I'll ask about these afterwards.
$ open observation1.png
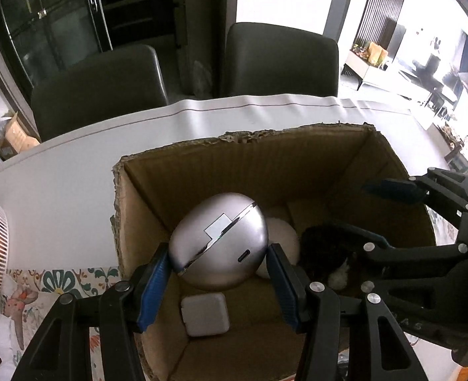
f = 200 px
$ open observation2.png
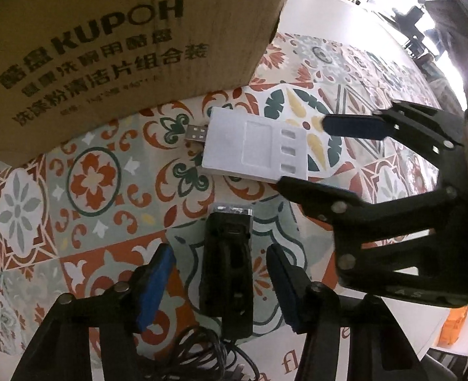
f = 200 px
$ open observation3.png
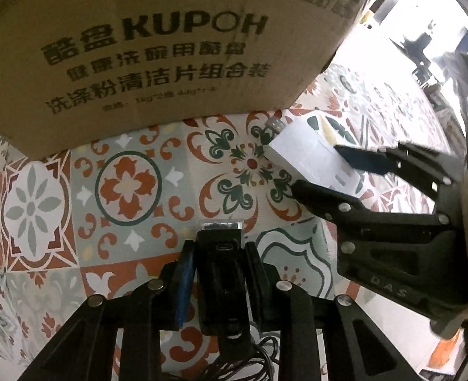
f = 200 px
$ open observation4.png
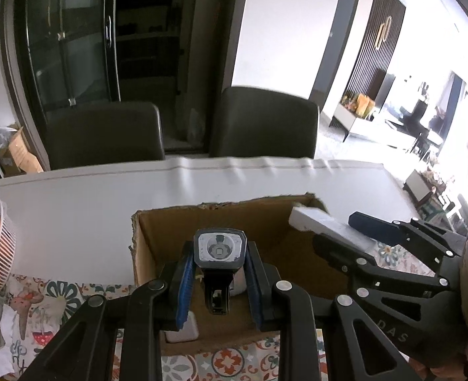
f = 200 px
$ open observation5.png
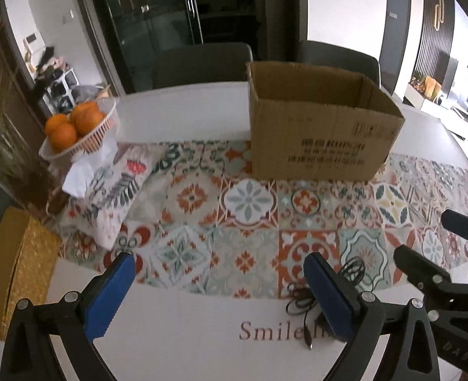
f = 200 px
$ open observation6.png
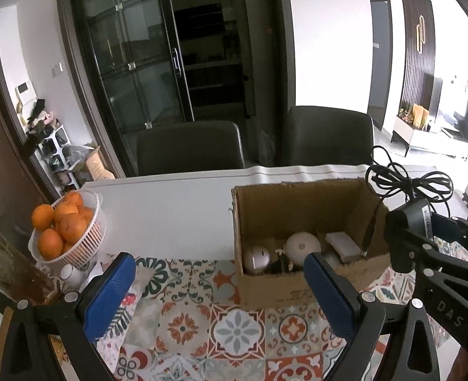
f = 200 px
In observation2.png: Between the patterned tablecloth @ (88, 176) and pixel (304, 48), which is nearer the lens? The patterned tablecloth @ (88, 176)
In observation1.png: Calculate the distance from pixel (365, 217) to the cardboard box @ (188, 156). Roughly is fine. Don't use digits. Twenty-one centimetres
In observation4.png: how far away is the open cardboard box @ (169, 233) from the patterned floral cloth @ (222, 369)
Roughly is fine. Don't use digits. Twenty-two centimetres
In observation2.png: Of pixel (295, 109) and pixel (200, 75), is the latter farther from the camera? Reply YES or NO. NO
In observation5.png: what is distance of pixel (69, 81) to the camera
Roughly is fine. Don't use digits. One hundred thirteen centimetres
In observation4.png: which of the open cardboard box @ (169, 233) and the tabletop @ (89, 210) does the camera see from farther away The tabletop
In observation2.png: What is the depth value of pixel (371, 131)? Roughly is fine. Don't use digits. Twelve centimetres
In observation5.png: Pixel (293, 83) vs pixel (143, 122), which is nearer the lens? Pixel (293, 83)
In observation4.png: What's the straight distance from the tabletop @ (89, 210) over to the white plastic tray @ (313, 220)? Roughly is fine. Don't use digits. Forty-two centimetres
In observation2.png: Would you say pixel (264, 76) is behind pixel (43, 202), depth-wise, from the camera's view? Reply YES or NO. YES
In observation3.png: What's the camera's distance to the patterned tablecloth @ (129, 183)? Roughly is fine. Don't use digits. Thirteen centimetres
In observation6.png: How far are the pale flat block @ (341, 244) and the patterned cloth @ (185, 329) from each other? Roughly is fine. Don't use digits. Thirty-two centimetres
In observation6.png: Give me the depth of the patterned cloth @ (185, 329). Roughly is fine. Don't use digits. Twenty-eight centimetres
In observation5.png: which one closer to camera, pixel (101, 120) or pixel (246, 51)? Pixel (101, 120)
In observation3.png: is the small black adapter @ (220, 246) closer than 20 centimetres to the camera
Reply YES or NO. YES
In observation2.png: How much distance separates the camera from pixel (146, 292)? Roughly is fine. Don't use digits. Seven centimetres
